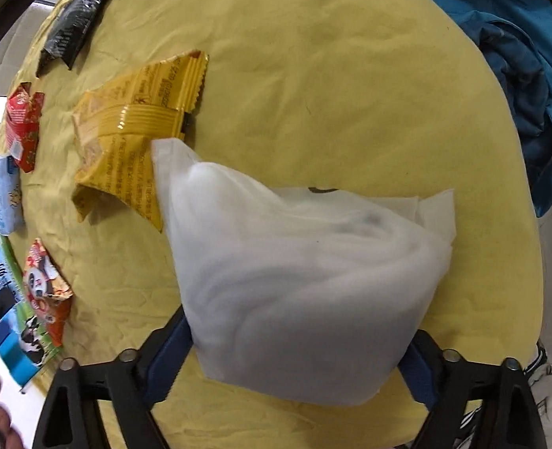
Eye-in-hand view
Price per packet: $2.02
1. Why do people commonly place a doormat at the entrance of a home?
A doormat allows people to wipe dirt and moisture from their shoes before entering.
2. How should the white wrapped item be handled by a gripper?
It should be grasped gently from both sides, so that the soft wrapping is not torn or crushed.
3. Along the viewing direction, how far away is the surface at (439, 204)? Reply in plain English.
The surface at (439, 204) appears at a camera distance of 3.6 inches.
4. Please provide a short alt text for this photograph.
Gripper near wrapped items on a yellow surface
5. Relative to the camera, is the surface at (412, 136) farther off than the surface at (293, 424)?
no
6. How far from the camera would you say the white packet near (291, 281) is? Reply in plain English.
The white packet near (291, 281) has a depth from the camera of 3.1 inches.
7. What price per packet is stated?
$2.02
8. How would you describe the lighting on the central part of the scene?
Fairly bright and soft
